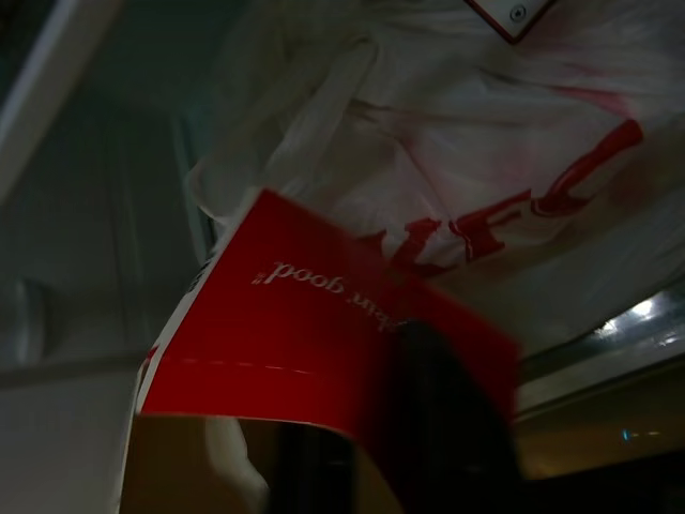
* **farther one between the point at column 319, row 420 and the point at column 55, row 307:** point at column 55, row 307
* **the point at column 242, row 269 distance from viewpoint (metres):** 0.094
* **the point at column 21, row 473 observed depth (metres):** 0.189
